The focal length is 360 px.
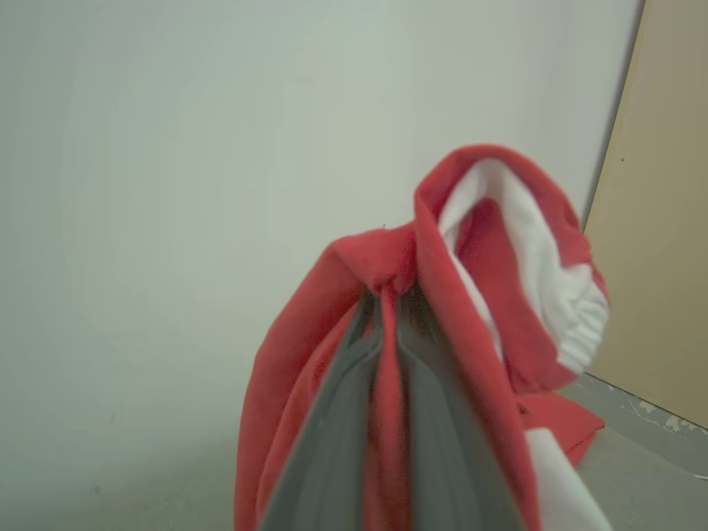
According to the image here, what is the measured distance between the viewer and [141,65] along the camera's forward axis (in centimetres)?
35.5

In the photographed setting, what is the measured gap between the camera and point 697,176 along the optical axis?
73.4 centimetres

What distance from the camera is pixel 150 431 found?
44.2cm

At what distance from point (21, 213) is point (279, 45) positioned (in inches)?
12.17

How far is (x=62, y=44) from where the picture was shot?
0.317 metres

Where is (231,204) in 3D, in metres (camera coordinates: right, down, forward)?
(-0.142, -0.072, 0.441)

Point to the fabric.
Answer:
[474,280]

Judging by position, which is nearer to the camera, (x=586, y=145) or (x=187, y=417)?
(x=187, y=417)

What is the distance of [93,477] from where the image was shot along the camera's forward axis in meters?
0.412

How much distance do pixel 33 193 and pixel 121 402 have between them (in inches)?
9.21

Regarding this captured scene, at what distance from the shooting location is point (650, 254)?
2.675 ft

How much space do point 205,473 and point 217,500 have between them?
0.038 m

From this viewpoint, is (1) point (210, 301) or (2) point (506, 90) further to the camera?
(2) point (506, 90)

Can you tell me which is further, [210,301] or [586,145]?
[586,145]

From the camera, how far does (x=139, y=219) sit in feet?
1.264

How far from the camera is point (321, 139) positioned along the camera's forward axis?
49.4 cm

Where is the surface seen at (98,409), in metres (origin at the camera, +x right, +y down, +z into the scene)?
(-0.277, 0.157, 0.400)

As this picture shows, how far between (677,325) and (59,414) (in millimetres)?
1183
